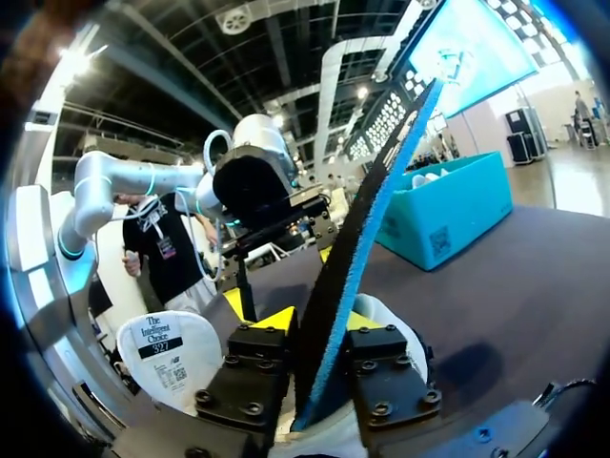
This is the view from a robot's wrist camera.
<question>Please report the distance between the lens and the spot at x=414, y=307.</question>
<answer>240 millimetres.</answer>
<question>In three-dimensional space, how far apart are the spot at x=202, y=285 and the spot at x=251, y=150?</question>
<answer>They're about 1283 millimetres apart.</answer>
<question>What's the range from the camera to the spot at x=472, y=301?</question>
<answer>Depth: 186 millimetres.</answer>
